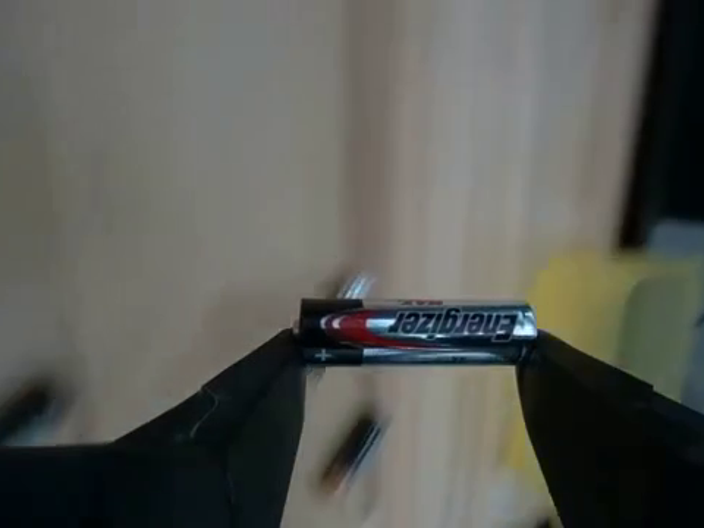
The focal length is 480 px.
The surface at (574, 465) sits seventy-eight millimetres from the camera.
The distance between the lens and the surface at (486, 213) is two hundred eighty-two millimetres.
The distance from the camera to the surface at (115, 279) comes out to one hundred seventy-three millimetres.
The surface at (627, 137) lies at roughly three hundred fifty-seven millimetres from the camera.
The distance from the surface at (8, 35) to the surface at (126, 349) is one hundred eight millimetres.
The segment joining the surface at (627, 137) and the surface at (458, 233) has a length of one hundred ninety-one millimetres.
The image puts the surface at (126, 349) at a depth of one hundred eighty millimetres.
